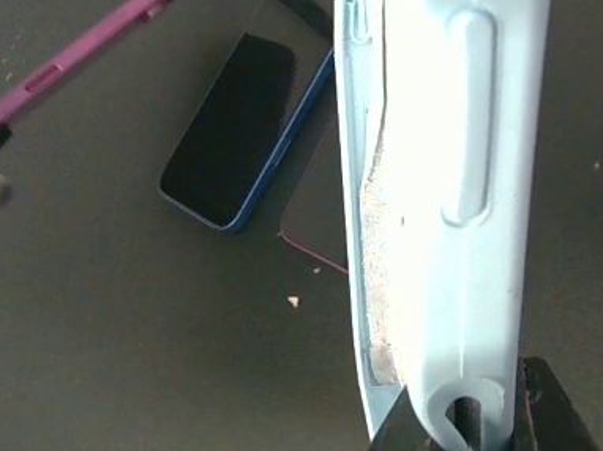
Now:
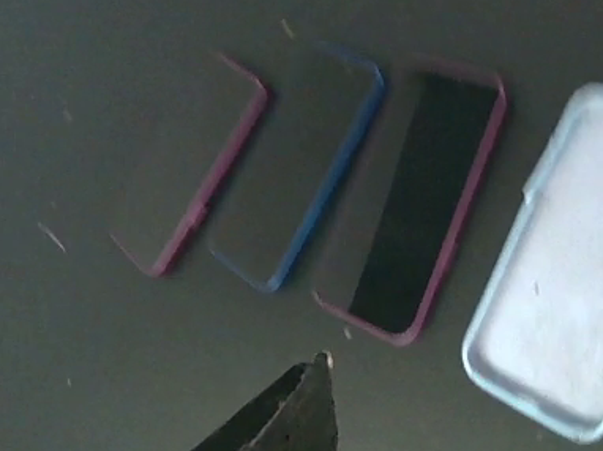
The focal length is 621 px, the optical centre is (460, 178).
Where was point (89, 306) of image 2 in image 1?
[26, 270]
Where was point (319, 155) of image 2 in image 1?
[290, 84]
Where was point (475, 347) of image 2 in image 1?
hidden
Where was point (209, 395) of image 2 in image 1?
[159, 351]
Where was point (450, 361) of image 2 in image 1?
hidden
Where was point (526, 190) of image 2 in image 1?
hidden
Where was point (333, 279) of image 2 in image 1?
[304, 210]
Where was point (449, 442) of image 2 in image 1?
hidden
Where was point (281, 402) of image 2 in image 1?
on the gripper
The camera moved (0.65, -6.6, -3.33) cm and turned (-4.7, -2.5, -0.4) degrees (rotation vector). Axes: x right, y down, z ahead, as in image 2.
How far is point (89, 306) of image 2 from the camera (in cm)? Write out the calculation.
Match in image 1: (26, 270)
Lens distortion: too large to triangulate
Depth ≈ 42.6 cm
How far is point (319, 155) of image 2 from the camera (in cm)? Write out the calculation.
Match in image 1: (290, 84)
Lens distortion: small
Corrected for the turn = (290, 84) rotated by (4.7, 2.5, 0.4) degrees = (317, 31)
Disparity in y = 31 - 155 = -124 px
Pixels from centre = 31 - 178 = -147 px
Depth = (focal length × move down - pixels from centre × move ahead) / disparity = (621 × (-6.6) - (-147) × (-3.33)) / (-124) = (-4098.6 - 489.51) / (-124) = -4588.11 / (-124) = 37.0 cm
